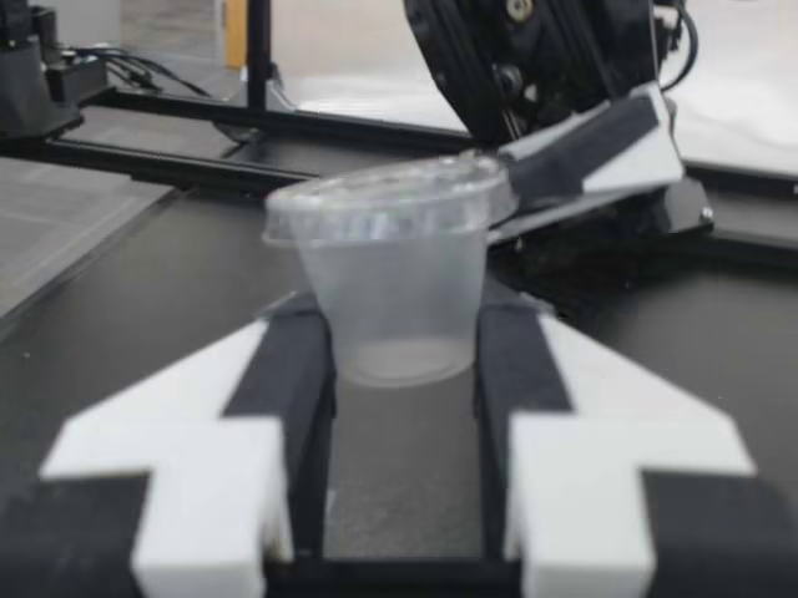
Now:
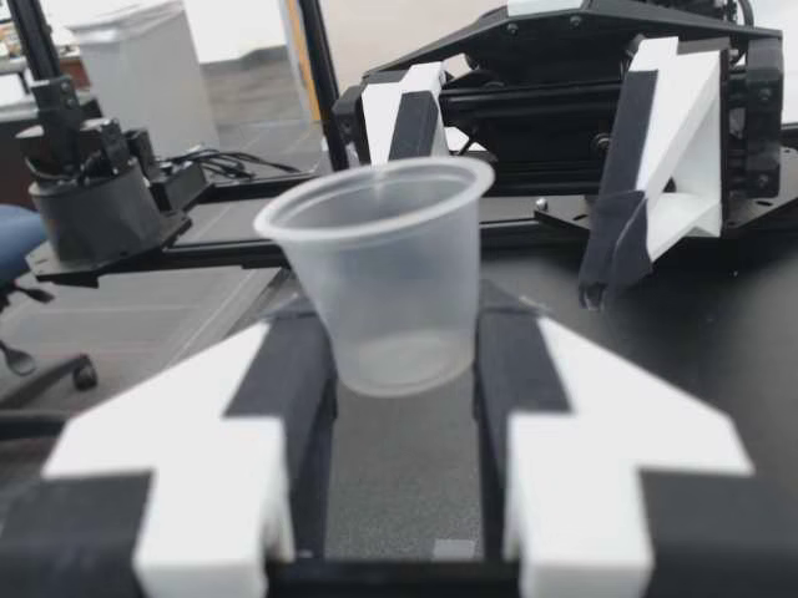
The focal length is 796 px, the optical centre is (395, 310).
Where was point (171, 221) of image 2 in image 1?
[61, 113]
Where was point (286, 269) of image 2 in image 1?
[179, 190]
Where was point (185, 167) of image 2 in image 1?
[88, 61]
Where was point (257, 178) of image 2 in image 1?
[164, 93]
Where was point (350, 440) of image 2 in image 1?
hidden
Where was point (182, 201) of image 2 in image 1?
[78, 95]
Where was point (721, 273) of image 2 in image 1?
[615, 283]
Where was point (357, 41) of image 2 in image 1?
out of view
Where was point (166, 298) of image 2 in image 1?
[31, 208]
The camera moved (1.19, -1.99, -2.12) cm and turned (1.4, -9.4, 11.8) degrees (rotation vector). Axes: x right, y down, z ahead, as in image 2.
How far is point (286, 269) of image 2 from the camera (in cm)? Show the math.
Same point in image 1: (179, 190)
Lens distortion: small
Without the rotation = (179, 190) rotated by (-1.4, 9.4, -11.8) degrees = (297, 245)
Shift in y = 245 − 269 = -24 px
Pixels from centre = 245 − 310 = -65 px
Depth = (focal length × move down − pixels from centre × move ahead) ÷ shift = (796 × (-1.99) − (-65) × (-2.12)) ÷ (-24) = (-1584.04 − 137.8) ÷ (-24) = -1721.84 ÷ (-24) = 71.7 cm
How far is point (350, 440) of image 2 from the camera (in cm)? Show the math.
Same point in image 1: hidden, so can't triangulate
Depth by eye ≈ 43.8 cm
